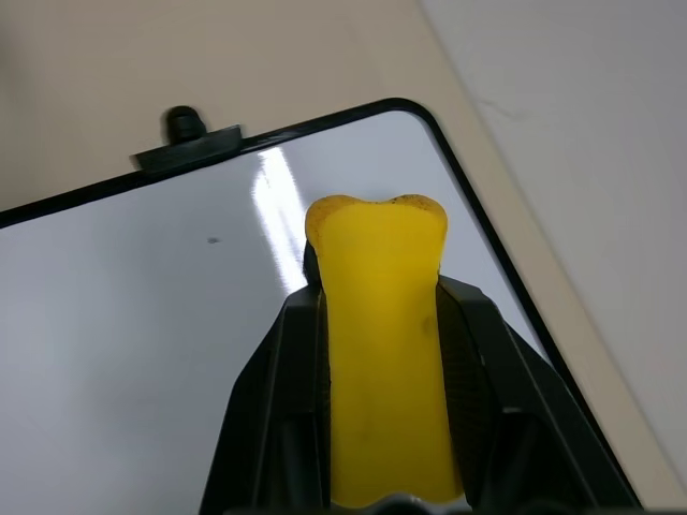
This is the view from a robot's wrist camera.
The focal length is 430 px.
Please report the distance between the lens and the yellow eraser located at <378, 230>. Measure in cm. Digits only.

9

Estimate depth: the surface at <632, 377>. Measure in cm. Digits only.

14

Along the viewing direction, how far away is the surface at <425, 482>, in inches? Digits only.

3

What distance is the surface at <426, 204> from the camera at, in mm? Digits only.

103

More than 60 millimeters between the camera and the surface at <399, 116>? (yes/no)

yes

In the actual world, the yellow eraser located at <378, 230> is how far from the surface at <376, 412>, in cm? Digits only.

4

